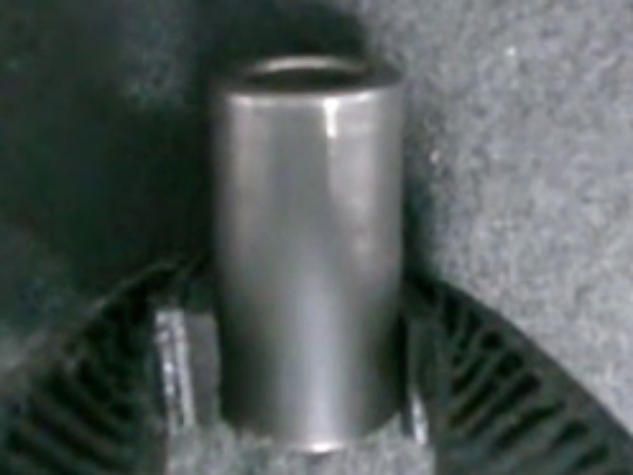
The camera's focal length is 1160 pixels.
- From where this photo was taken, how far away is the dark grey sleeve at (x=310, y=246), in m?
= 0.108
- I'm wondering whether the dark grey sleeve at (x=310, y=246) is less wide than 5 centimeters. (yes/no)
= yes
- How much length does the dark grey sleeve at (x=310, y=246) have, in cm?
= 3.8
